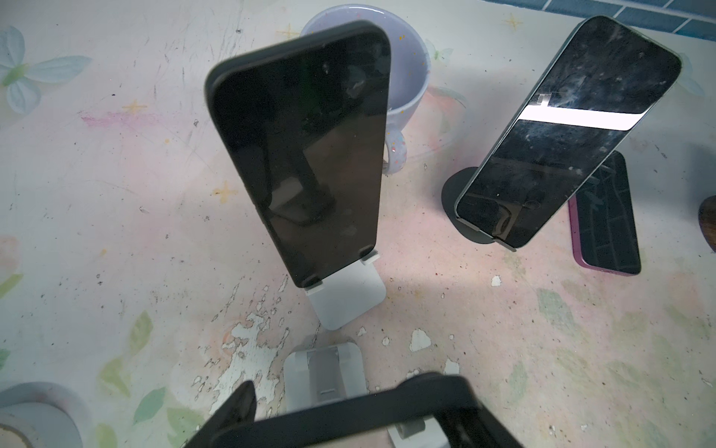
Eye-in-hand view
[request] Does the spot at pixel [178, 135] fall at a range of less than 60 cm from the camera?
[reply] yes
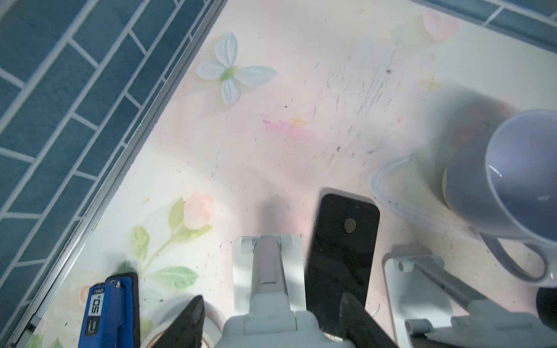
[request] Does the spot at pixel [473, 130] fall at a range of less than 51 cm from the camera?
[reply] yes
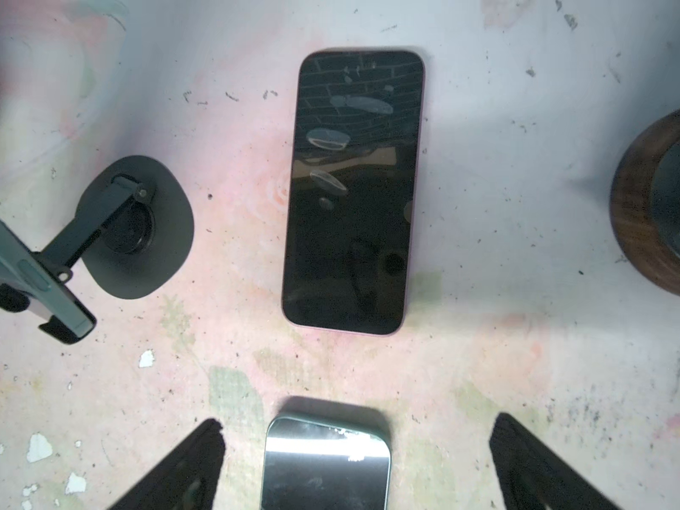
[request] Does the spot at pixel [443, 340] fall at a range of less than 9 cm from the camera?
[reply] no
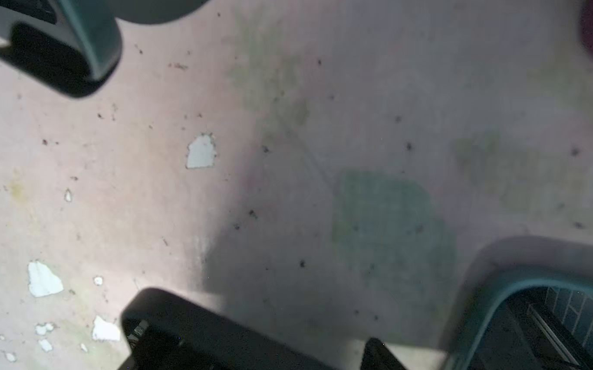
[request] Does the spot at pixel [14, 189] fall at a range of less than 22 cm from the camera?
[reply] yes
